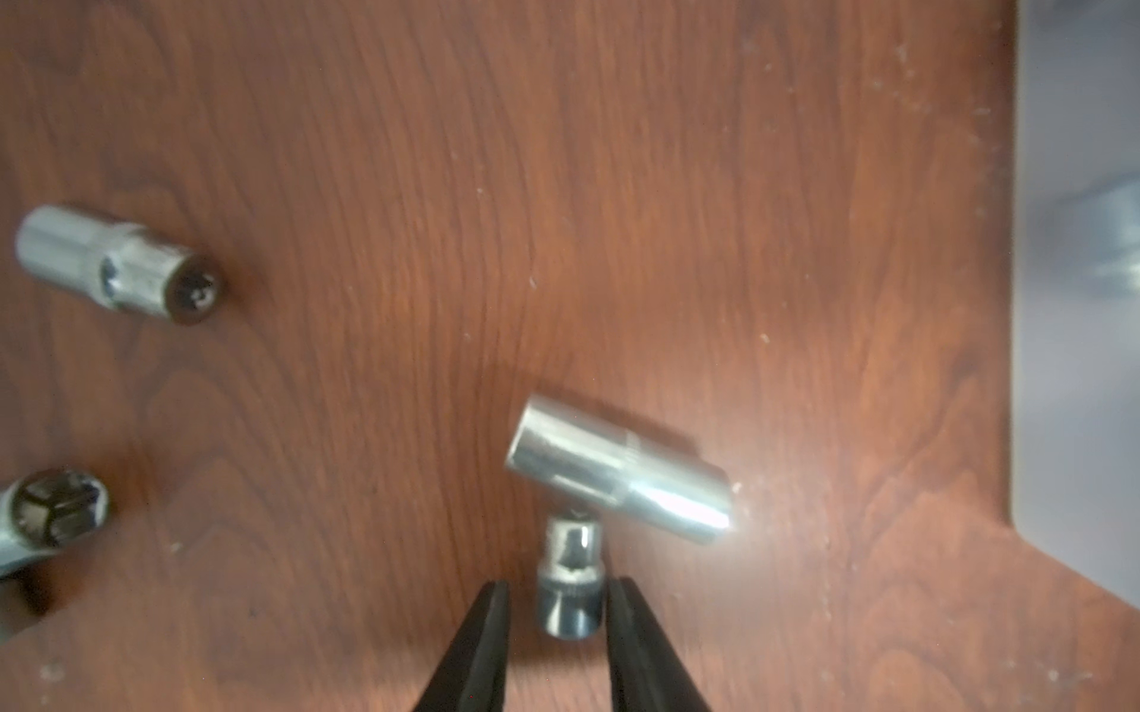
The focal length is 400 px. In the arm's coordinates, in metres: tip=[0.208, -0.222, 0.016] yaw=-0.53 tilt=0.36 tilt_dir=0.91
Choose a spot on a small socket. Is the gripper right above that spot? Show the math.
Small socket: at (570, 579)
Spot straight below the gripper: (562, 589)
Offset right in the picture ≈ 0.001 m
Offset up in the picture ≈ 0.004 m
Picture right, in the arm's axes = (cos(yaw), sin(yaw)) = (cos(-0.53), sin(-0.53)) = (0.863, -0.506)
Picture up, in the arm's axes = (-sin(yaw), cos(yaw)) = (0.506, 0.863)
Move = offset right × picture right + offset up × picture up = 0.001 × (0.863, -0.506) + 0.004 × (0.506, 0.863) = (0.003, 0.003) m
Target = tip + move = (0.208, -0.222) + (0.003, 0.003) = (0.211, -0.219) m
Distance to move = √(0.003² + 0.003²) = 0.004 m
Lined up (within 0.02 m)? 0.004 < 0.02, so yes
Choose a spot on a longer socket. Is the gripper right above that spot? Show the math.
Longer socket: at (616, 475)
Spot straight below the gripper: (562, 589)
Offset right in the picture ≈ 0.011 m
Offset up in the picture ≈ 0.029 m
Picture right, in the arm's axes = (cos(yaw), sin(yaw)) = (cos(-0.53), sin(-0.53)) = (0.863, -0.506)
Picture up, in the arm's axes = (-sin(yaw), cos(yaw)) = (0.506, 0.863)
Move = offset right × picture right + offset up × picture up = 0.011 × (0.863, -0.506) + 0.029 × (0.506, 0.863) = (0.024, 0.019) m
Target = tip + move = (0.208, -0.222) + (0.024, 0.019) = (0.232, -0.203) m
Distance to move = √(0.024² + 0.019²) = 0.031 m
Lined up (within 0.02 m)? 0.031 ≥ 0.02, so no
